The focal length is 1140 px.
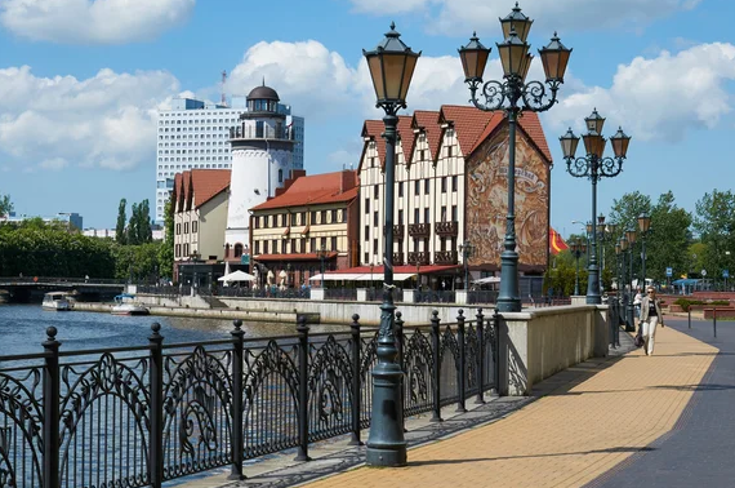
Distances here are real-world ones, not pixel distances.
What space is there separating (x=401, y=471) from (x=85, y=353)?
3.61 meters

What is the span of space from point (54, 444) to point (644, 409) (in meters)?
10.0

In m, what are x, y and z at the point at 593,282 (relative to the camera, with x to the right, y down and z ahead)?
(6.18, 1.04, 31.15)

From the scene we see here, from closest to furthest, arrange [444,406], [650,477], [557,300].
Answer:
[650,477], [444,406], [557,300]

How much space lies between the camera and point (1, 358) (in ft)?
26.8

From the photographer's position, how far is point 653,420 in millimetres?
15025

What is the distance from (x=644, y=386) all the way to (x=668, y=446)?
747cm

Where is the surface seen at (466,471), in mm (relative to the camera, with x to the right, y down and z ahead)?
(954, 2200, 11037)

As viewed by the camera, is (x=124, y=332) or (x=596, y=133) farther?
(x=124, y=332)

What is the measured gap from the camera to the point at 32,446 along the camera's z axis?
27.4 ft

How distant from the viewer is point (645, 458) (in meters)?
11.6

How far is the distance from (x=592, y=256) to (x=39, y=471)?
84.4ft

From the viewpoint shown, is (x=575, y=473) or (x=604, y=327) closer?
(x=575, y=473)

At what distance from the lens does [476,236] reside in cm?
7965

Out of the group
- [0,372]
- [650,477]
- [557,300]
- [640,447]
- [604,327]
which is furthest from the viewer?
[557,300]

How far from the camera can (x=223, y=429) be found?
1108 cm

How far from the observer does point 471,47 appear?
20.5 metres

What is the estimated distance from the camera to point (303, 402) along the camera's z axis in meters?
12.0

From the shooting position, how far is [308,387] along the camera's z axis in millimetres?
12372

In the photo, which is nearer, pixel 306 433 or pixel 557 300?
pixel 306 433

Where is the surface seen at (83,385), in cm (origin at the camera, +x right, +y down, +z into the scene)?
(-225, 112, 905)

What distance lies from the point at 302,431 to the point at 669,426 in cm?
506

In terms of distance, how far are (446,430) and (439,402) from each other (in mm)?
1158
